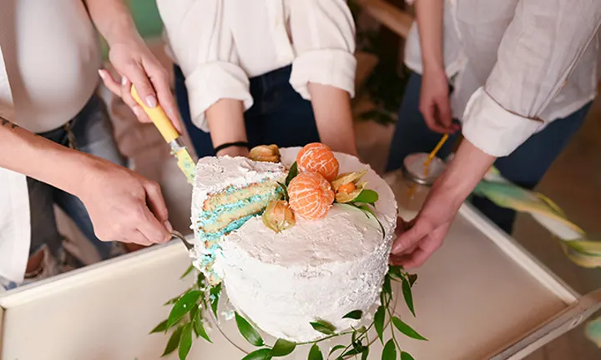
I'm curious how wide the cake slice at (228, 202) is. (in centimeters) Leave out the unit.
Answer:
7.5
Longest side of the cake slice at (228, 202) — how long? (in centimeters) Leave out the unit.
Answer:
13.0
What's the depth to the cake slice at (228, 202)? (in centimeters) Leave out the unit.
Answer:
77.5
